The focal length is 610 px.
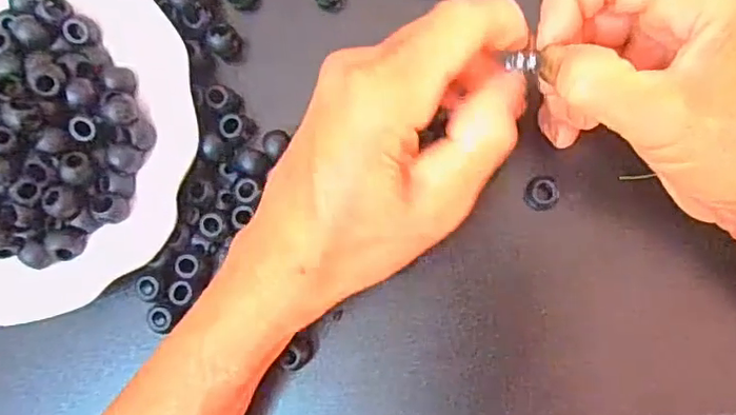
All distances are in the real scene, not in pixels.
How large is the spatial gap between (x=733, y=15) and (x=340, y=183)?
0.148 metres

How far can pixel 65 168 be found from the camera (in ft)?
0.968

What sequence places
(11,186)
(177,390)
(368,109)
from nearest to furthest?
(368,109), (177,390), (11,186)

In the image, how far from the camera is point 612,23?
0.771ft

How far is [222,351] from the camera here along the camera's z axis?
240mm

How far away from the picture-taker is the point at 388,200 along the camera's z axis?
20.4 cm

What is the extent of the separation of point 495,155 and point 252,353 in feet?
0.392

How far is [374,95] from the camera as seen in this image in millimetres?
198

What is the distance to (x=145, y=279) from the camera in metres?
0.306

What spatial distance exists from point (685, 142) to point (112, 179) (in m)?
0.249

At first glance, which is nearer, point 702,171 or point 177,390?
point 702,171

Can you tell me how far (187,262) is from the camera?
0.306m

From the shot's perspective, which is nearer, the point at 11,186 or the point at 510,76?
the point at 510,76

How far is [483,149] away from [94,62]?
0.203 meters

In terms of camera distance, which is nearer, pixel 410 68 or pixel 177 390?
pixel 410 68

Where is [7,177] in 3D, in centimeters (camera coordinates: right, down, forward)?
(-16.1, -1.3, 29.2)

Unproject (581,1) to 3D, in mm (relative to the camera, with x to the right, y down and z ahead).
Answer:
(80, -76, 220)

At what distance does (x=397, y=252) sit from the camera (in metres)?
0.214

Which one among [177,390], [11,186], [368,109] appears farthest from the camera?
[11,186]

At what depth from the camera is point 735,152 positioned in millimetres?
193

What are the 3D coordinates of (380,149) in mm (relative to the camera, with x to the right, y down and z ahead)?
(5, -19, 199)

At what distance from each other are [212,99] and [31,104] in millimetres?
78

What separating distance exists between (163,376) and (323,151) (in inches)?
4.99
